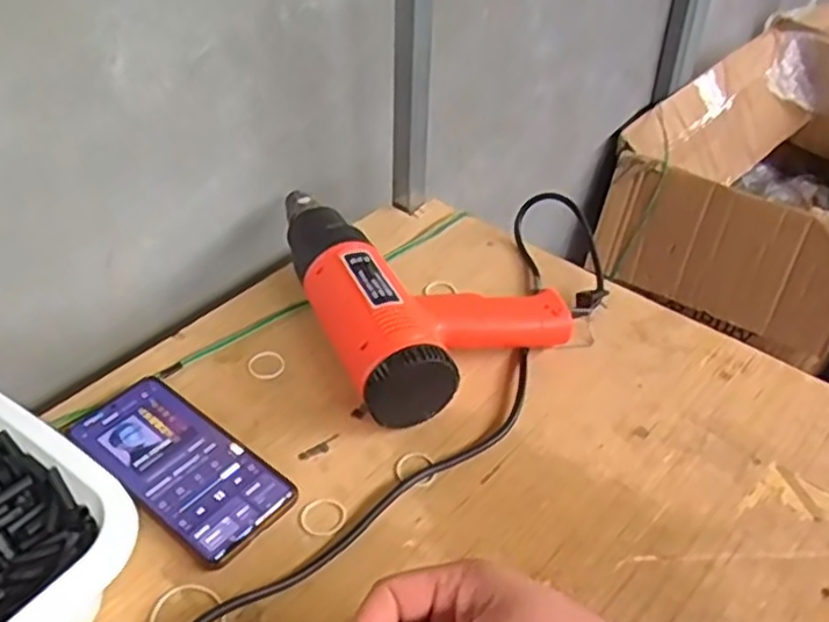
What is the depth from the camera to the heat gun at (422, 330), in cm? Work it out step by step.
Edge pixels: (287, 228), (570, 340)
Physical size parallel to the image plane ≈ 25.8 cm
Size in pixels = √((570 − 287)² + (340 − 228)²) = 304 px
Focal length ≈ 770 px
Distance from the camera = focal length × physical size / size in pixels = 770 × 25.8 / 304 = 65.3 cm
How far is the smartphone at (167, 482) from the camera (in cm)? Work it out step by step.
Edge pixels: (110, 399), (259, 530)
Physical size parallel to the image plane ≈ 13.7 cm
Size in pixels = √((259 − 110)² + (530 − 399)²) = 198 px
Distance from the camera = focal length × physical size / size in pixels = 770 × 13.7 / 198 = 53.3 cm
